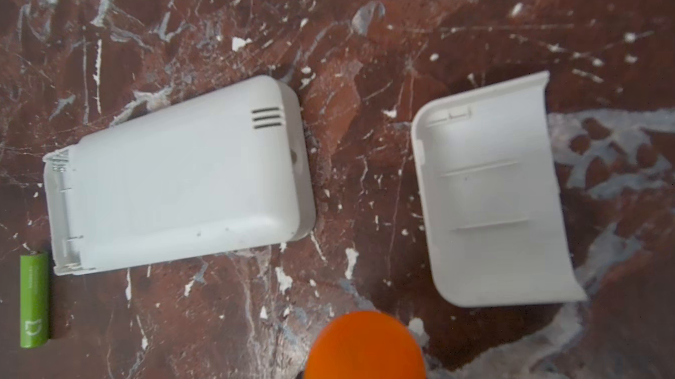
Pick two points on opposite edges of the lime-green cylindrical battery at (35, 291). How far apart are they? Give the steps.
Real size ≈ 4.3 cm
Opposite edges: (35, 254), (35, 347)
Apparent size = 347 - 254 = 93 px
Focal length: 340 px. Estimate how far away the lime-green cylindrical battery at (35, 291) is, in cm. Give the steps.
Depth = focal length · real size / apparent size = 340 · 4.3 / 93 = 15.7 cm
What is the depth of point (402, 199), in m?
0.111
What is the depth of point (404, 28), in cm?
11.0
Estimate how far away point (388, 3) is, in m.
0.112
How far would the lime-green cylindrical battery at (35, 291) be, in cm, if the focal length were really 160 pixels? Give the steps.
Depth = focal length · real size / apparent size = 160 · 4.3 / 93 = 7.4 cm
